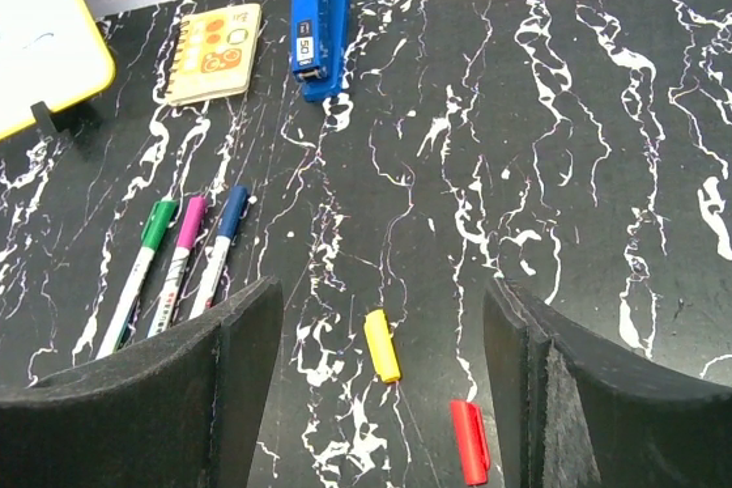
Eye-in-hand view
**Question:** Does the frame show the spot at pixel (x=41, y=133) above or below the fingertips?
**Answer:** The spot at pixel (x=41, y=133) appears above the fingertips in the frame.

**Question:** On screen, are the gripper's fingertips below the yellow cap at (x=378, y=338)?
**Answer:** No.

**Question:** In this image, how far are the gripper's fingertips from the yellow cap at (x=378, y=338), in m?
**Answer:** 0.162 metres from the fingertips.

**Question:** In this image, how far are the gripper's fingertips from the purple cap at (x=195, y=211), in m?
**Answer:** 0.283 metres from the fingertips.

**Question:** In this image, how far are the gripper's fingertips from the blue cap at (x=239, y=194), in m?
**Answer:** 0.264 metres from the fingertips.

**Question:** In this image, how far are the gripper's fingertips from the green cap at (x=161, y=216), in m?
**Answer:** 0.305 metres from the fingertips.

